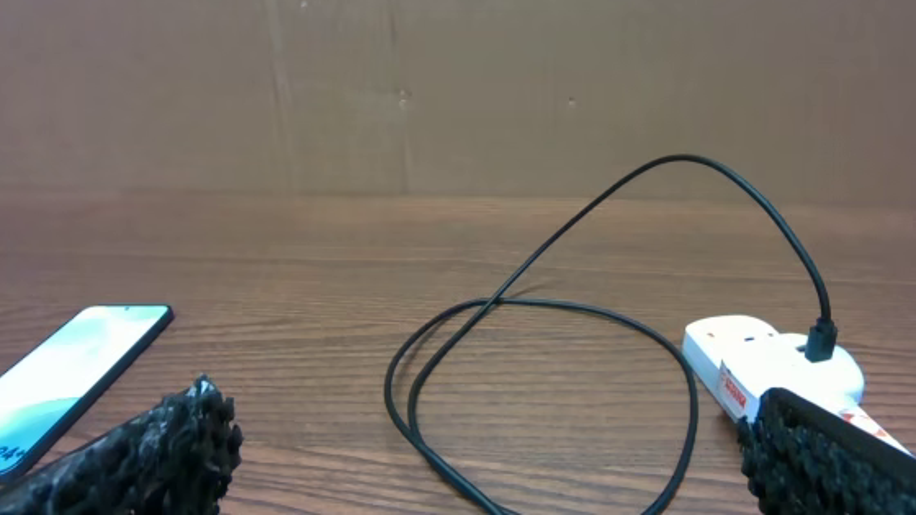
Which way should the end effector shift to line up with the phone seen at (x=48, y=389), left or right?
left
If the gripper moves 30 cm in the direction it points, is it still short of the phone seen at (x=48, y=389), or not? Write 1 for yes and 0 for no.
0
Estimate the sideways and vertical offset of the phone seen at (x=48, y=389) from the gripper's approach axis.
29.8 cm left and 17.5 cm down
